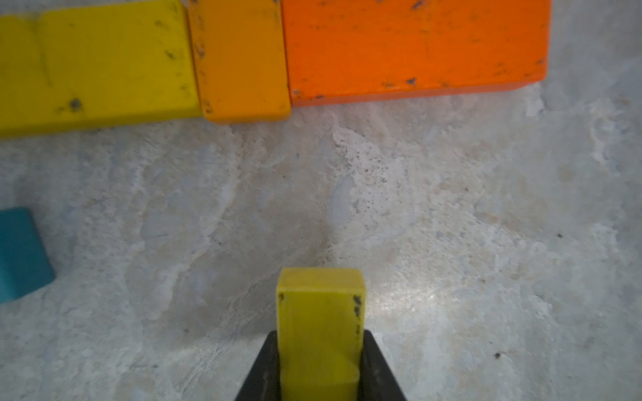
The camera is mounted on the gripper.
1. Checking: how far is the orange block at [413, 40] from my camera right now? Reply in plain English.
That's 3.1 in.
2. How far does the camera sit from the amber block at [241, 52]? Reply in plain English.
Roughly 2.9 in from the viewpoint.
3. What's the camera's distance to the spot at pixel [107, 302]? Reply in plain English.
Approximately 3.9 in.
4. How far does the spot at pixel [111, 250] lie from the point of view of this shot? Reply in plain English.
Around 3.7 in.
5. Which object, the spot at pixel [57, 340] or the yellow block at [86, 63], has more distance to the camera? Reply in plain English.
The spot at pixel [57, 340], by depth.
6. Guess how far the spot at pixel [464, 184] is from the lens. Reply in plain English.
Roughly 4.0 in from the viewpoint.
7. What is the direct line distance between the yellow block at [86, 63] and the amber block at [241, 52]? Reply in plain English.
It comes to 1.8 in.
